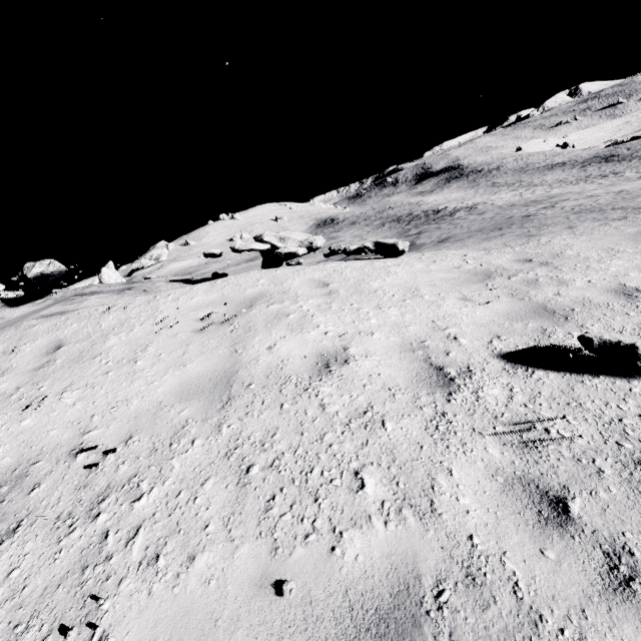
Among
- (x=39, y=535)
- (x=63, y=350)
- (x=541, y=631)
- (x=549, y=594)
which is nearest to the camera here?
(x=541, y=631)

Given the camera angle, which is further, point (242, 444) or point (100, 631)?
point (242, 444)

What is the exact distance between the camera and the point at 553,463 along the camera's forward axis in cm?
224

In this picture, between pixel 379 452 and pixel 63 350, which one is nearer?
pixel 379 452

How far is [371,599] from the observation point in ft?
5.40

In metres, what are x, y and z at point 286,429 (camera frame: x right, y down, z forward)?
(-0.28, 0.92, 2.71)

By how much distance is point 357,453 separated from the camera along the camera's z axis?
240 cm

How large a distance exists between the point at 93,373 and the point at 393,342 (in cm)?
381

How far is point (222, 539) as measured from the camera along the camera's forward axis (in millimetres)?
2074

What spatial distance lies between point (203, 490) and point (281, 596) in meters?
0.97

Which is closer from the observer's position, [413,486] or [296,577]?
[296,577]

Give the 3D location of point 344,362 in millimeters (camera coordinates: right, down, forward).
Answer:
(255, 450, 3467)

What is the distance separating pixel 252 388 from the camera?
327 centimetres

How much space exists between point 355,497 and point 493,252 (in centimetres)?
693

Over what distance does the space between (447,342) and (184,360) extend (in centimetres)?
324

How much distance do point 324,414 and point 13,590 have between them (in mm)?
2370

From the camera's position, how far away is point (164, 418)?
10.5ft

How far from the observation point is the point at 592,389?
2.82 meters

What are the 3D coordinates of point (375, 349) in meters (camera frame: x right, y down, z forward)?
(0.63, 0.33, 3.70)

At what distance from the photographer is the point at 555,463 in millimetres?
2232

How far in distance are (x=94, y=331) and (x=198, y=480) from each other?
3.78 meters

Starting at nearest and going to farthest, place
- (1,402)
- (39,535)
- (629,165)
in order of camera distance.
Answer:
(39,535)
(1,402)
(629,165)

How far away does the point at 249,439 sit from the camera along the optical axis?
272cm
